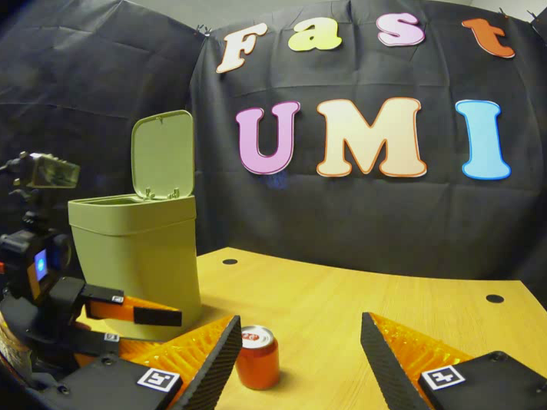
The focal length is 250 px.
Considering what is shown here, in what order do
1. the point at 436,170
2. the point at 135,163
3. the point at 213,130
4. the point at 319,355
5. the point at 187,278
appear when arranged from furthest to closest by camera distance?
the point at 213,130 → the point at 436,170 → the point at 135,163 → the point at 187,278 → the point at 319,355

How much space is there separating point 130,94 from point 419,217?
1.251 m

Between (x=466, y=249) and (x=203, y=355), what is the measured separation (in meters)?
0.758

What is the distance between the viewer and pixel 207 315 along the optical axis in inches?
17.81

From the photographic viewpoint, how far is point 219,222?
1063mm

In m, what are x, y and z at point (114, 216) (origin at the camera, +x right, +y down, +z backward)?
(-0.214, 0.012, -0.290)

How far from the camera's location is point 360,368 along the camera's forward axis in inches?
10.70

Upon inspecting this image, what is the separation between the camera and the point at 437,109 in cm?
60.0

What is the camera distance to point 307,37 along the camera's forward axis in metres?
0.840

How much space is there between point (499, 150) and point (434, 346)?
30.24 inches

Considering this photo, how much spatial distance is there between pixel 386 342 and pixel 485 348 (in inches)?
15.08

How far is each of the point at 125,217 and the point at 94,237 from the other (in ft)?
0.255

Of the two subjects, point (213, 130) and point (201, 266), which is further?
point (213, 130)

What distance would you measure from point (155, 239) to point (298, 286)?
0.404m

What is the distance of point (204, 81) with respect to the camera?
1125mm

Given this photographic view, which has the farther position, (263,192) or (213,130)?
(213,130)

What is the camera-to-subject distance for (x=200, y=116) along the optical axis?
1125mm

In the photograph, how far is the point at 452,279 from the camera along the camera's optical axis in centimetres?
56.2

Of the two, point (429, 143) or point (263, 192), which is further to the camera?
point (263, 192)

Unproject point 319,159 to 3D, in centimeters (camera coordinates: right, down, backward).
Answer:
(14.8, -17.3, -81.0)

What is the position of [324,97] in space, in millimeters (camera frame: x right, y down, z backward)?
(167, -426, -794)

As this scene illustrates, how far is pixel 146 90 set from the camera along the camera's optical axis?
3.167 ft

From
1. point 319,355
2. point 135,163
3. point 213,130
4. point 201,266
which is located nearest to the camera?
point 319,355
